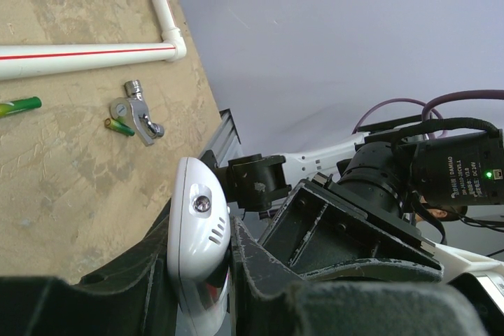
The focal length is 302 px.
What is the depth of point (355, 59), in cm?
65.5
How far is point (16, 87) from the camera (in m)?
0.253
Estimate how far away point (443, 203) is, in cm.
23.7
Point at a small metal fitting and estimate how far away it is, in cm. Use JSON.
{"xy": [137, 118], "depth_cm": 35.8}
